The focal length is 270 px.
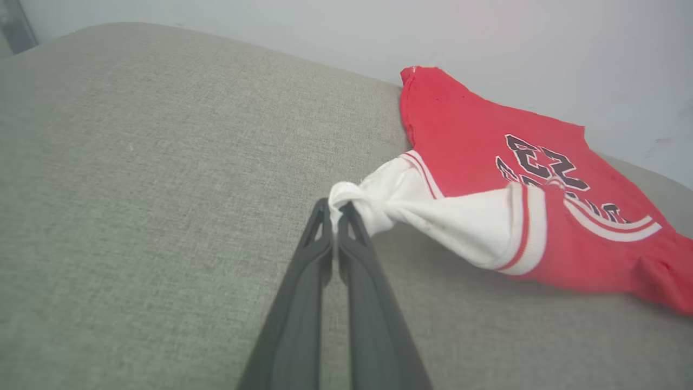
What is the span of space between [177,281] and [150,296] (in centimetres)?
1.3

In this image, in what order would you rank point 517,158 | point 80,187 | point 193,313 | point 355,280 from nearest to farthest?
point 355,280 < point 193,313 < point 80,187 < point 517,158

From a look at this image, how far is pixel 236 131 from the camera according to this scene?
21.2 cm

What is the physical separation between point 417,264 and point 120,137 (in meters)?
0.223

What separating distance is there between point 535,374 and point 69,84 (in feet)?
1.314

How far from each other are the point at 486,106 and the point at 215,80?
0.363 metres

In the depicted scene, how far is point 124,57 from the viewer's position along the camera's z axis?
258 millimetres

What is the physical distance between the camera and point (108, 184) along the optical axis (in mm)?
156

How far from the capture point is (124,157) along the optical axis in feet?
0.564

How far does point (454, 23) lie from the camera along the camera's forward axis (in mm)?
458

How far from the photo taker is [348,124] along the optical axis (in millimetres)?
258

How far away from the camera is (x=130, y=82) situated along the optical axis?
0.229m

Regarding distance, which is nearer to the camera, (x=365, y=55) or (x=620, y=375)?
(x=620, y=375)

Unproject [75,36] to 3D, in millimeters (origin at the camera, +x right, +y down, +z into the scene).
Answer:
(-306, -172, 281)

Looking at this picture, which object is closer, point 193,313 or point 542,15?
point 193,313

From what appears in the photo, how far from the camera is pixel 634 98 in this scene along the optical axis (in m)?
0.521

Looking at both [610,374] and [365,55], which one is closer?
[610,374]

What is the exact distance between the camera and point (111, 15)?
47.9 cm

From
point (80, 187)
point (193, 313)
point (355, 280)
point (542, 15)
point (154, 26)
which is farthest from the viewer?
point (542, 15)

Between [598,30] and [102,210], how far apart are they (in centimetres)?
72.9

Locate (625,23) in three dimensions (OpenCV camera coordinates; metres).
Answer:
(0.503, -0.293, 0.430)

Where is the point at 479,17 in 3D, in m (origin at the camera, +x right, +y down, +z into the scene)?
(0.238, -0.298, 0.449)
